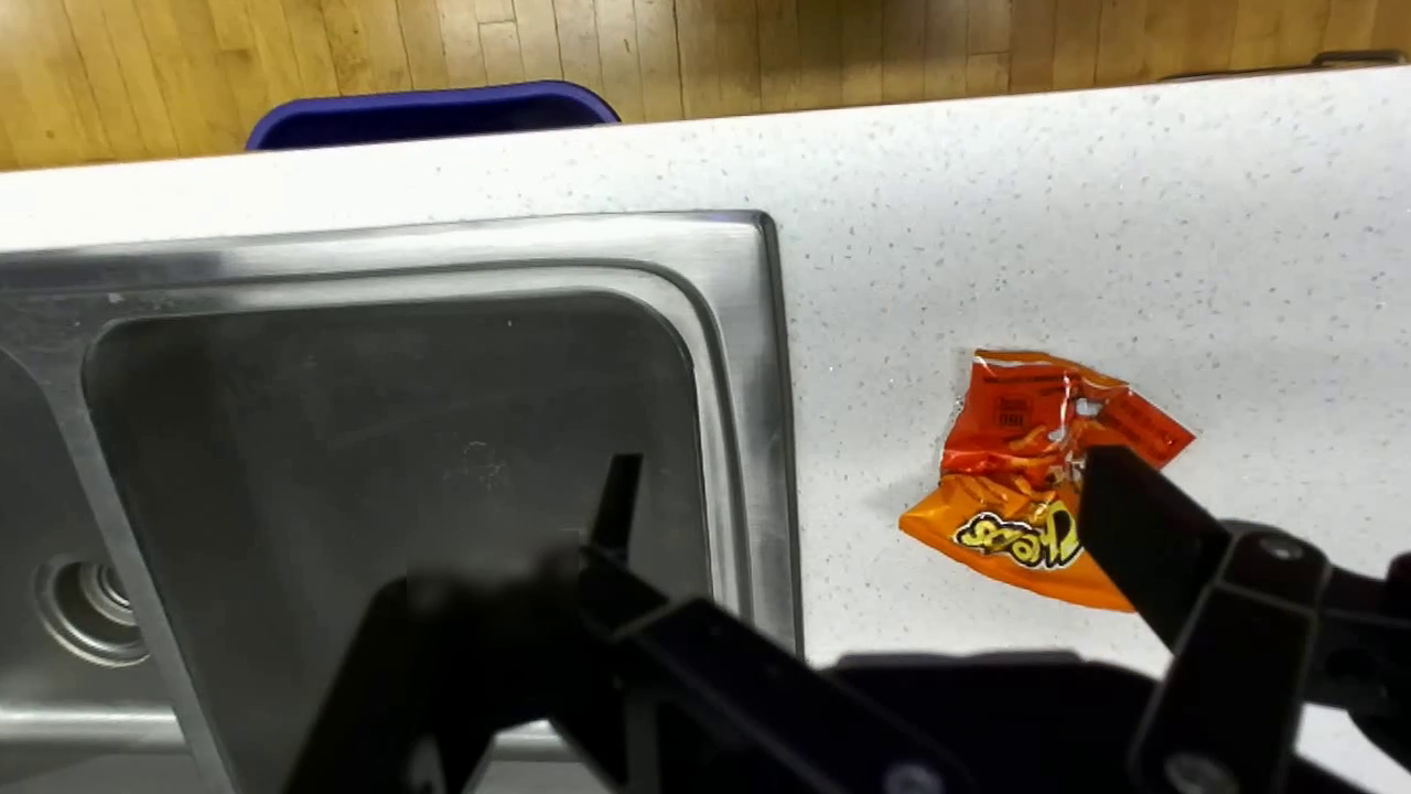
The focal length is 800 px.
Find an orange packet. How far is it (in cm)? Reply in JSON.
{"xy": [1045, 409], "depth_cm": 38.4}
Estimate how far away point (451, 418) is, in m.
0.590
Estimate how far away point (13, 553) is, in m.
0.687
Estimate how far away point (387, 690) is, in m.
0.089
